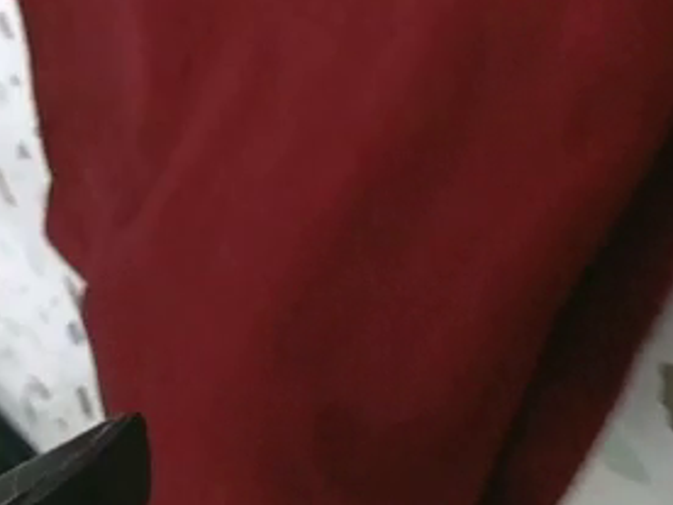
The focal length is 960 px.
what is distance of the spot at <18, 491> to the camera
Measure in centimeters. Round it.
approximately 11 cm

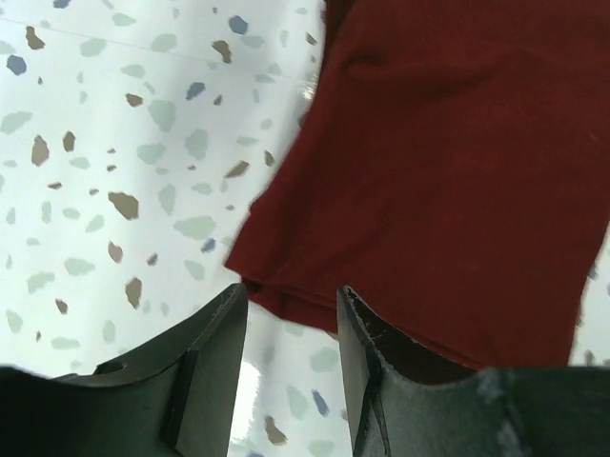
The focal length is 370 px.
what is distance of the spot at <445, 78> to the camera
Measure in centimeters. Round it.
approximately 22 cm

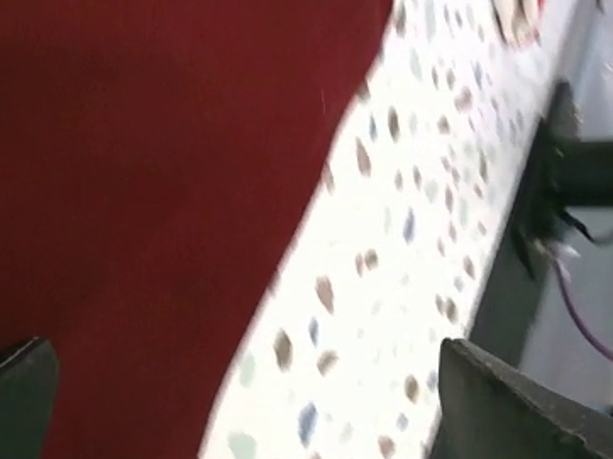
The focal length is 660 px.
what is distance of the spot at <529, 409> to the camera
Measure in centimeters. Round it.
approximately 10 cm

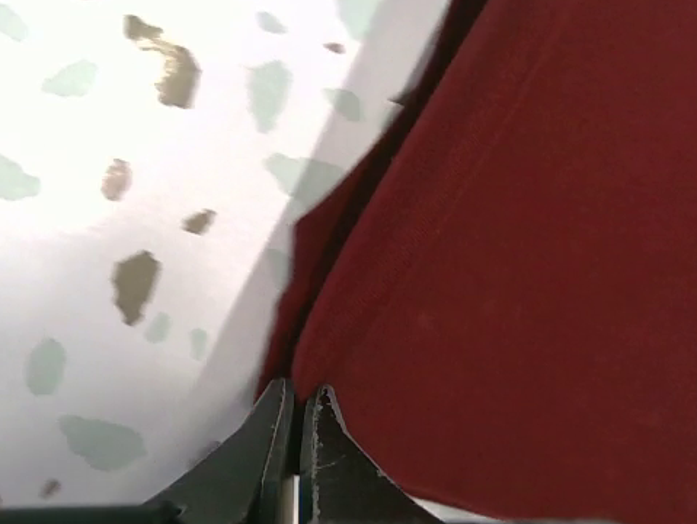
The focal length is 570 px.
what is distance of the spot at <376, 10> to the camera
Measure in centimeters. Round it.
approximately 18 cm

